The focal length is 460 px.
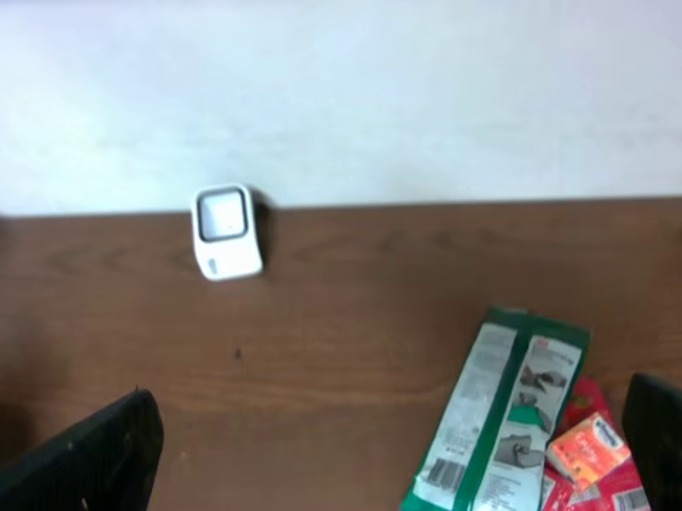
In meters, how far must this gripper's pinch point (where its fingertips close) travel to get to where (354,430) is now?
0.500

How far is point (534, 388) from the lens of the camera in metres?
0.516

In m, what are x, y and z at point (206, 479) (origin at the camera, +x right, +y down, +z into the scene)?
(-0.154, 0.259, 0.546)

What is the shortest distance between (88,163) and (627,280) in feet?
2.779

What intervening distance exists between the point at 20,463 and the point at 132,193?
2.644ft

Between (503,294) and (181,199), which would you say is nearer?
(503,294)

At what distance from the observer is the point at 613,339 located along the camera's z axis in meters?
0.596

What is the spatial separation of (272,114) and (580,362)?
0.528 metres

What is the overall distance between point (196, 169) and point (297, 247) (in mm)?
202

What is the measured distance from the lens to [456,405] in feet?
1.788

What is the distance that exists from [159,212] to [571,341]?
2.265ft

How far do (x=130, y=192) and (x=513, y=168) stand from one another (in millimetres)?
633

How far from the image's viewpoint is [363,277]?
0.703 meters

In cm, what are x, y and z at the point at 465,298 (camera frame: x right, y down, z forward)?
(18.2, 6.3, 66.1)

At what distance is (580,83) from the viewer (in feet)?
1.968

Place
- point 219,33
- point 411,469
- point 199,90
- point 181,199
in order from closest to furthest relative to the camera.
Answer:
point 411,469 < point 219,33 < point 199,90 < point 181,199

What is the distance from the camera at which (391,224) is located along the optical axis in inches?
30.12

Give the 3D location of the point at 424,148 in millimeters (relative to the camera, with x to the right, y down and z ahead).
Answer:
(128, -164, 698)

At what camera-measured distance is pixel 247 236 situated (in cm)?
68.7

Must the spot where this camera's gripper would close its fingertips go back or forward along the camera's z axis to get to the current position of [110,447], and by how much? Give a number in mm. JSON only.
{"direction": "back", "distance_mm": 17}

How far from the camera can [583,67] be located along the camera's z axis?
1.909 feet

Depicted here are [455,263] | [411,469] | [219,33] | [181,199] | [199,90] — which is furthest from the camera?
[181,199]

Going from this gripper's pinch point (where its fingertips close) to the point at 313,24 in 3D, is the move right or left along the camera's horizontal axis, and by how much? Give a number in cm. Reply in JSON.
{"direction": "left", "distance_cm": 4.1}

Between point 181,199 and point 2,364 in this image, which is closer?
point 2,364

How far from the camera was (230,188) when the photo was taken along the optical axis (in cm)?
71.7

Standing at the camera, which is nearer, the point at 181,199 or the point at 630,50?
the point at 630,50

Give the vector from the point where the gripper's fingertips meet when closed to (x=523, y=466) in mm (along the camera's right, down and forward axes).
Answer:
(181, 184, 366)
